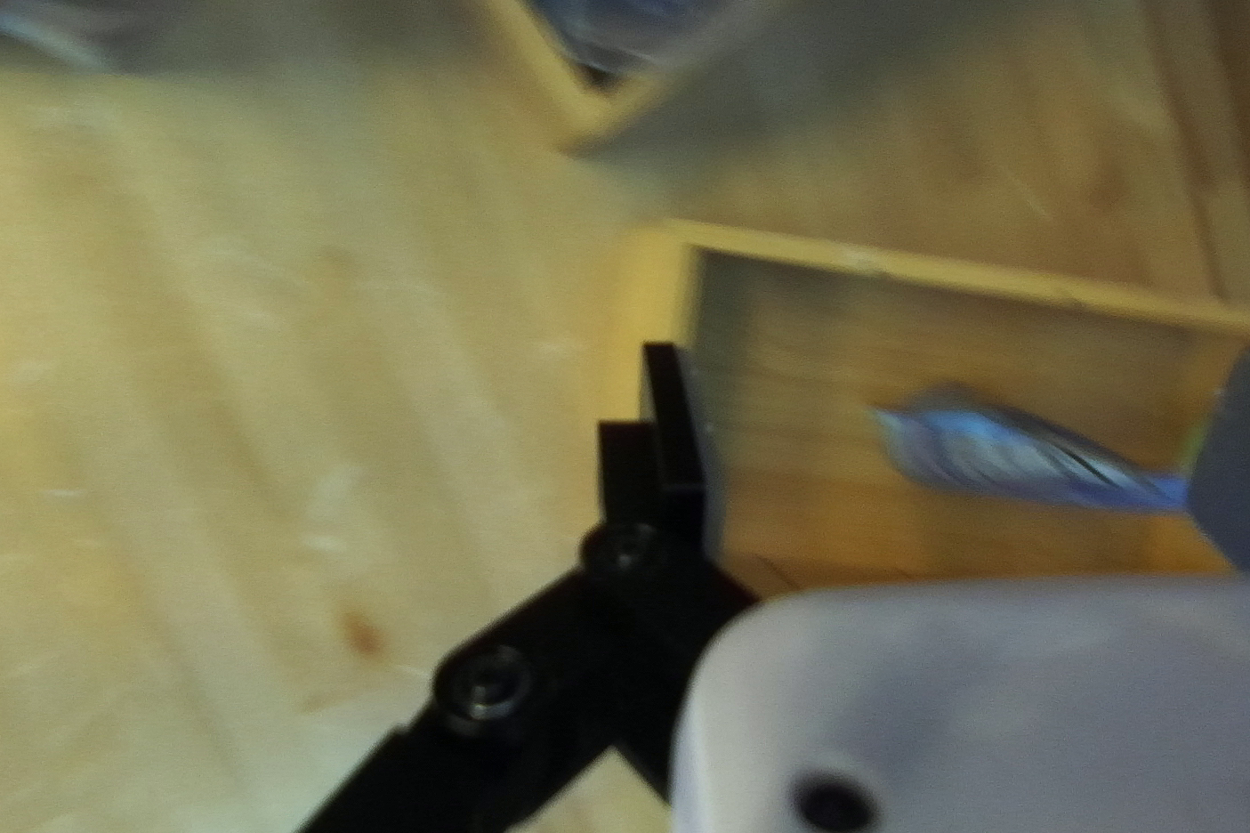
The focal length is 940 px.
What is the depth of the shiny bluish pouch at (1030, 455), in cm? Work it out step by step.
Actual span ≈ 3.4 cm
Endpoints: (1018, 500), (1041, 418)
Apparent span = sqrt((1041 - 1018)^2 + (500 - 418)^2) = 85 px
Depth = focal length * actual span / apparent span = 940 * 3.4 / 85 = 37.6 cm
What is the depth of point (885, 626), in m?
0.076
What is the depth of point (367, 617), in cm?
35.2
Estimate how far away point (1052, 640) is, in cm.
7.5
